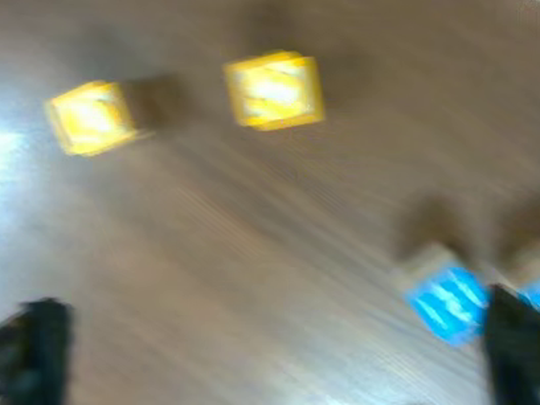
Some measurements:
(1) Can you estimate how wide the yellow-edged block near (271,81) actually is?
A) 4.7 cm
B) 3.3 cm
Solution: A
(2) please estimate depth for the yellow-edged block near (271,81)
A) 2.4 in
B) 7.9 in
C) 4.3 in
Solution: B
